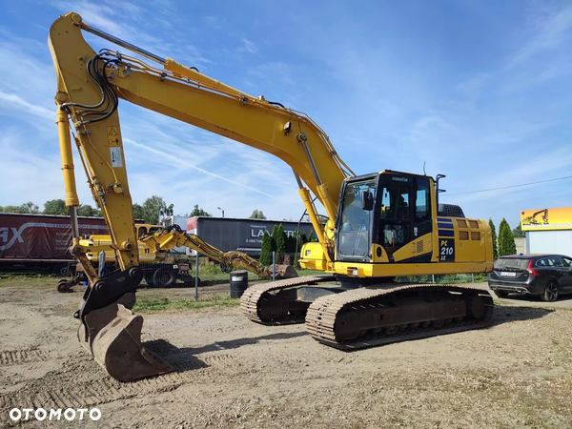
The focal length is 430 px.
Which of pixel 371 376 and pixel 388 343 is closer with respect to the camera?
pixel 371 376

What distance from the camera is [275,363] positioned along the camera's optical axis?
6.33 m

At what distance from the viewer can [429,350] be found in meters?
7.21

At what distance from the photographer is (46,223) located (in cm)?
2367

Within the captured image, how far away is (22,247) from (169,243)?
34.5ft

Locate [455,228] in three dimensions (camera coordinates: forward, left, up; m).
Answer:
(9.02, -3.52, -0.29)

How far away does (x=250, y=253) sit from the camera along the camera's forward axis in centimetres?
3234

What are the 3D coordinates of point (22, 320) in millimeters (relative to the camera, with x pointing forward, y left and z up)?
(10281, 6256, -2523)

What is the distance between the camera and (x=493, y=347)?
24.3 feet

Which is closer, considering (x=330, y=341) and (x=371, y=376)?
(x=371, y=376)

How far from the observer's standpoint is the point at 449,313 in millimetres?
8898

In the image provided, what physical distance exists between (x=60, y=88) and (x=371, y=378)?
6054mm

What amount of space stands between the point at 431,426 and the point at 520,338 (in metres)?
4.86

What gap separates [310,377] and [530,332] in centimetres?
536

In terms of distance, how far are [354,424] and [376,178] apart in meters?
4.74

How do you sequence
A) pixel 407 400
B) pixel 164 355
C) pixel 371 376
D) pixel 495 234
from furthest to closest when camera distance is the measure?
1. pixel 495 234
2. pixel 164 355
3. pixel 371 376
4. pixel 407 400

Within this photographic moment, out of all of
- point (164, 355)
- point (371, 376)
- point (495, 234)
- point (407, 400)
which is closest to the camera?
point (407, 400)

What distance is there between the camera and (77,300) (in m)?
14.6

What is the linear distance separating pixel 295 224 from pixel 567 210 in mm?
20094

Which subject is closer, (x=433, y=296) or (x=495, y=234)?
(x=433, y=296)

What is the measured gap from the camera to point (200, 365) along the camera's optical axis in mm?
6227

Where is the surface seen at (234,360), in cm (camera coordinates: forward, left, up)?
(649, 76, -219)

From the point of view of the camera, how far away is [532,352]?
7074 millimetres
